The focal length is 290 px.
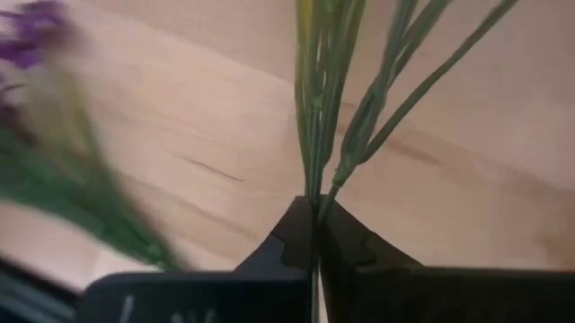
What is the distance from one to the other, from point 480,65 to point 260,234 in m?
0.161

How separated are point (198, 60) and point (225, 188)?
82 millimetres

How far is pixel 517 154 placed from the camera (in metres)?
0.160

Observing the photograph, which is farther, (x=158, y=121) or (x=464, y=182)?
(x=158, y=121)

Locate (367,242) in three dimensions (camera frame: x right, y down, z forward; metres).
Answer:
(0.019, 0.019, 0.067)

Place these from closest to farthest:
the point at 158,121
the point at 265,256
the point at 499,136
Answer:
the point at 265,256 → the point at 499,136 → the point at 158,121

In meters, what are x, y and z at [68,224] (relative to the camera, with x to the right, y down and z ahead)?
(-0.155, 0.046, 0.204)

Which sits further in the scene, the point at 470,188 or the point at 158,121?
the point at 158,121

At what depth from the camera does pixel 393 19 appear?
0.531 ft

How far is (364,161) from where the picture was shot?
0.173 meters

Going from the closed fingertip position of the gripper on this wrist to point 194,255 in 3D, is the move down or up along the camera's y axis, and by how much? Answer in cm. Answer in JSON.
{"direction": "down", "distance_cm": 4.6}

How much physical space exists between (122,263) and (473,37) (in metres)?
0.262

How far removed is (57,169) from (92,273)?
78 mm

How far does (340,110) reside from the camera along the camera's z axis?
0.171 meters

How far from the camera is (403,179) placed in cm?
17.0

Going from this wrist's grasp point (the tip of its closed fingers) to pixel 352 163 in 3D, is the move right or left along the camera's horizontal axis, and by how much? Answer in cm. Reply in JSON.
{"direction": "right", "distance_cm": 2.9}

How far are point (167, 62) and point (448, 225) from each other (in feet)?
0.649

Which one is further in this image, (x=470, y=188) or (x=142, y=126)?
(x=142, y=126)

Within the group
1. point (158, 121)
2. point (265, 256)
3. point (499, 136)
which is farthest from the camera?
point (158, 121)

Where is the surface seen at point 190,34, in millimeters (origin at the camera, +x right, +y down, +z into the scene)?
(-59, -77, 178)

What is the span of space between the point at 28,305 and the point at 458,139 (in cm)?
31.3

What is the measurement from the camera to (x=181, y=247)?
19.4 cm

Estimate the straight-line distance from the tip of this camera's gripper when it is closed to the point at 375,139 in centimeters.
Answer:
8.0

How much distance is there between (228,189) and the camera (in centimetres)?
18.5

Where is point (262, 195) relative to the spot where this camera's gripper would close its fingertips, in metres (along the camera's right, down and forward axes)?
(-0.025, 0.004, 0.073)

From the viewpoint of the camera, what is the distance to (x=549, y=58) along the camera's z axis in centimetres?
15.3

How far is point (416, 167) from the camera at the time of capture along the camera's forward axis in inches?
6.62
